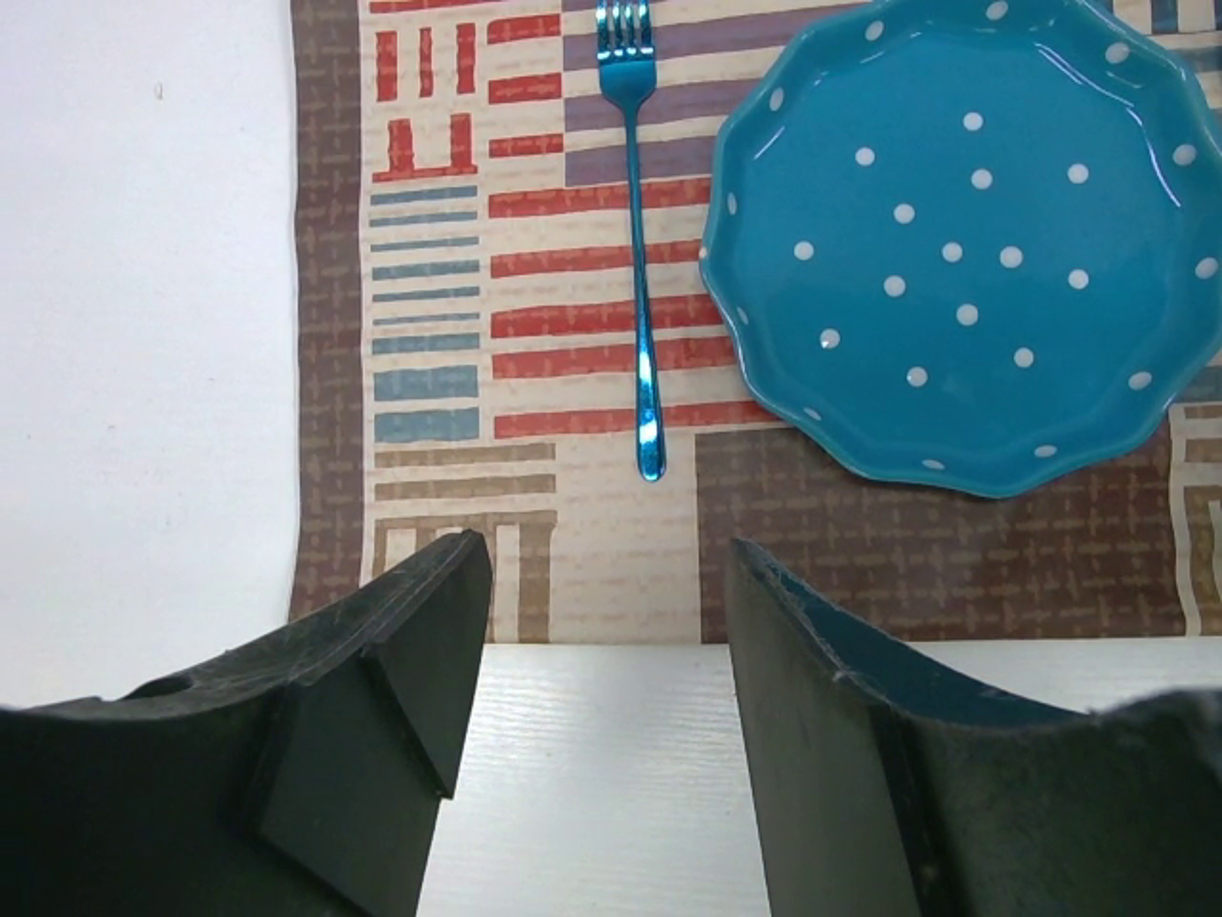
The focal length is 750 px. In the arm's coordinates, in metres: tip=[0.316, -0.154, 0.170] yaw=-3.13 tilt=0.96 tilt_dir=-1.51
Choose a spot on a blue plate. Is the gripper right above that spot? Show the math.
Blue plate: at (961, 258)
Spot straight below the gripper: (643, 531)
Offset right in the image ≈ 0.125 m
Offset up in the image ≈ 0.107 m
Image right, in the arm's axes = (cos(yaw), sin(yaw)) = (cos(-3.13), sin(-3.13)) = (-1.000, -0.012)
Image up, in the arm's axes = (-sin(yaw), cos(yaw)) = (0.012, -1.000)
Move = offset right * image right + offset up * image up = 0.125 * (-1.000, -0.012) + 0.107 * (0.012, -1.000) = (-0.124, -0.108) m
New position = tip + move = (0.316, -0.154) + (-0.124, -0.108) = (0.192, -0.262) m
Distance to move = sqrt((-0.124)^2 + (-0.108)^2) = 0.164 m
Lined up (within 0.02 m)? 0.164 >= 0.02, so no
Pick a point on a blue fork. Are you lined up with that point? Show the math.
Blue fork: at (625, 37)
Spot straight below the gripper: (643, 531)
Offset right in the image ≈ -0.007 m
Offset up in the image ≈ 0.203 m
Image right, in the arm's axes = (cos(yaw), sin(yaw)) = (cos(-3.13), sin(-3.13)) = (-1.000, -0.012)
Image up, in the arm's axes = (-sin(yaw), cos(yaw)) = (0.012, -1.000)
Move = offset right * image right + offset up * image up = -0.007 * (-1.000, -0.012) + 0.203 * (0.012, -1.000) = (0.009, -0.203) m
New position = tip + move = (0.316, -0.154) + (0.009, -0.203) = (0.325, -0.357) m
Distance to move = sqrt(0.009^2 + (-0.203)^2) = 0.203 m
Lined up (within 0.02 m)? 0.203 >= 0.02, so no
